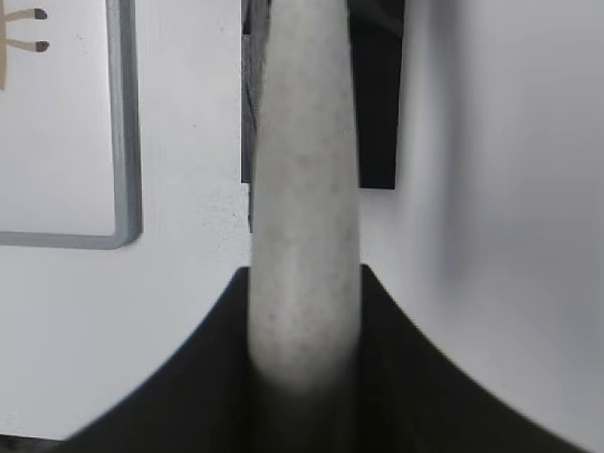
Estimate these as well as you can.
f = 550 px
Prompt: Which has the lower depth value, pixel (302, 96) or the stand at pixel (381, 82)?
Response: Pixel (302, 96).

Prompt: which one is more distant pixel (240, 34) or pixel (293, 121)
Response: Pixel (240, 34).

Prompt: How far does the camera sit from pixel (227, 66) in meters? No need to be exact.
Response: 0.27 m.

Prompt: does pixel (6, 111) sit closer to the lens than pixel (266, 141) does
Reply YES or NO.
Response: NO.

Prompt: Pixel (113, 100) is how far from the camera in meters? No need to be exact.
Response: 0.28 m.

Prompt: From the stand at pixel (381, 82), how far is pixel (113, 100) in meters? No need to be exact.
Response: 0.14 m.

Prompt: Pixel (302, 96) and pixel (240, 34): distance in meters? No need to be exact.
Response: 0.20 m.

